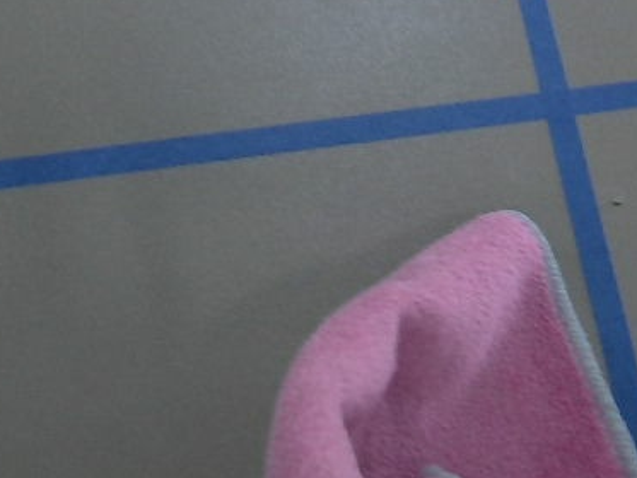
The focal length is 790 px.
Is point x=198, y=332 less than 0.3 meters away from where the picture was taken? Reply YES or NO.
YES

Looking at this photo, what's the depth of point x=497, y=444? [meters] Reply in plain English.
About 0.224 meters.

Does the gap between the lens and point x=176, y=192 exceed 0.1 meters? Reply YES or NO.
YES

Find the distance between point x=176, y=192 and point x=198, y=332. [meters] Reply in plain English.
Just about 0.046 meters.

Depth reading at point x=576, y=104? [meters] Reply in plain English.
I'd say 0.266 meters.

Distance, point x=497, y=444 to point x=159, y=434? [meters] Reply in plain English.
About 0.098 meters apart.

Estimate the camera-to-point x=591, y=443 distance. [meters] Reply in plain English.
Somewhere near 0.226 meters.

